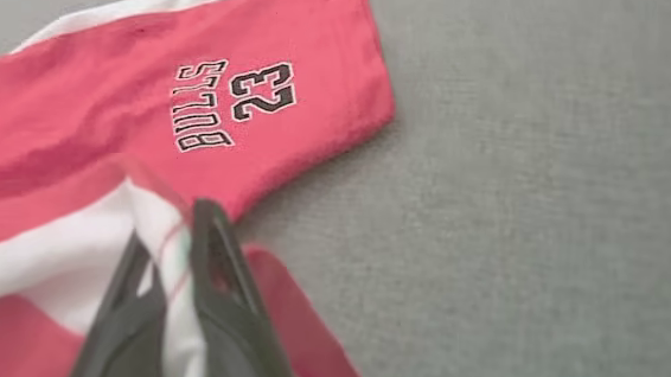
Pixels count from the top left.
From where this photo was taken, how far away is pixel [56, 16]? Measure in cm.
~36.7 centimetres

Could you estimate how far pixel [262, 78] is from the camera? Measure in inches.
~11.3 inches

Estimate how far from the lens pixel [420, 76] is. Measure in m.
~0.279 metres

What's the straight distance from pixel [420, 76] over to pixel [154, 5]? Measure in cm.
~15.8 centimetres

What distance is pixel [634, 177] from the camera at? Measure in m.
~0.240 metres

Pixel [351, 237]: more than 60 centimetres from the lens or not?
no

